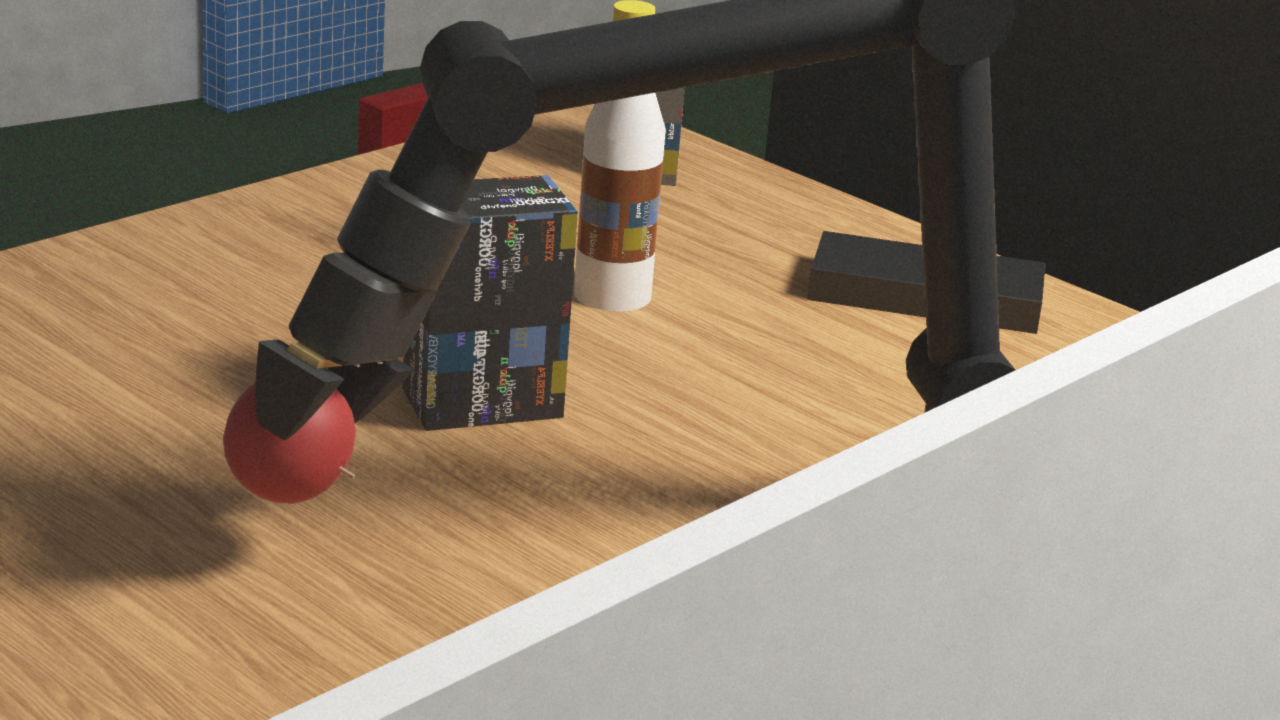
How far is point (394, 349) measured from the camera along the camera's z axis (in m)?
1.335

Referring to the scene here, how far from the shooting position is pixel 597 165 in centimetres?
168.0

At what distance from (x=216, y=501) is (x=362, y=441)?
0.122m

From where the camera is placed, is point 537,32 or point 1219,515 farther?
point 537,32

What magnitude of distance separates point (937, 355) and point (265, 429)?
1.356ft

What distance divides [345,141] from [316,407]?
3284 mm

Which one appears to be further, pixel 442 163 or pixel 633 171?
pixel 633 171

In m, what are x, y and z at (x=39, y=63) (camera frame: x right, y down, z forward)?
(-1.172, -0.579, 4.427)

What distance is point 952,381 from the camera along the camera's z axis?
54.52 inches

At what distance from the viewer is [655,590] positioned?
729mm

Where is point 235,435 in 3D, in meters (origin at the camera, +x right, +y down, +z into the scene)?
(-0.234, 0.044, 1.310)

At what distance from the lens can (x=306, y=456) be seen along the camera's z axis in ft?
4.276

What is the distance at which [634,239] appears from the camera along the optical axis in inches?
67.01

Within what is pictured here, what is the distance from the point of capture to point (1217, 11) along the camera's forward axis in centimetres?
199.6

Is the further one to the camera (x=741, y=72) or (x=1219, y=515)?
(x=741, y=72)

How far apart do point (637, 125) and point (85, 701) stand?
63.9 cm

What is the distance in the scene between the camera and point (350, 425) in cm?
132.9
